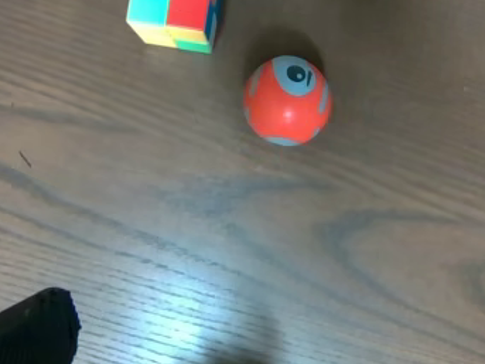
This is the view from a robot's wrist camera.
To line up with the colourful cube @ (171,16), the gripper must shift left.
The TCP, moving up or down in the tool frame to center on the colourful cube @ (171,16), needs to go 22 mm up.
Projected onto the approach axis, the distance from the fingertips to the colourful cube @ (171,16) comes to 223 mm.
